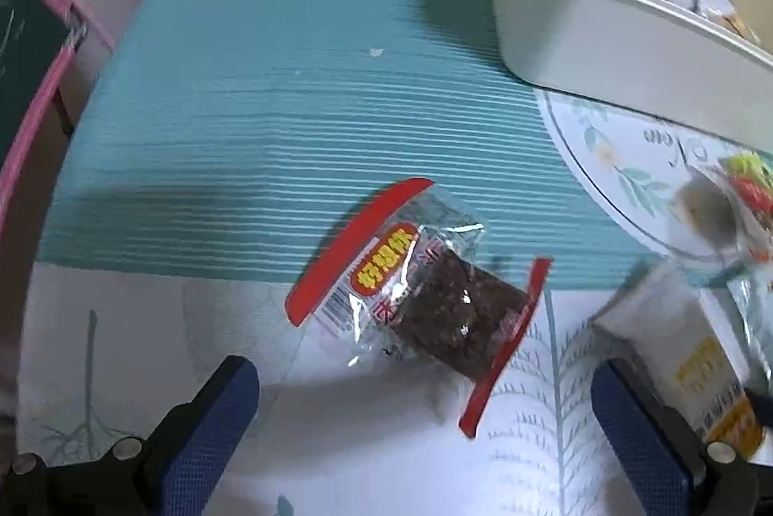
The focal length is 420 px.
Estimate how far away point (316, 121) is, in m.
0.198
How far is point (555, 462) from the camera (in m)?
0.155
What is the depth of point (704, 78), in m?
0.193
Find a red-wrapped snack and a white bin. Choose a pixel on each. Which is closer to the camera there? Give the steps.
Red-wrapped snack: pixel (397, 273), depth ≈ 16.0 cm
White bin: pixel (577, 31), depth ≈ 18.0 cm
Comparison: 16.0 < 18.0
Answer: red-wrapped snack
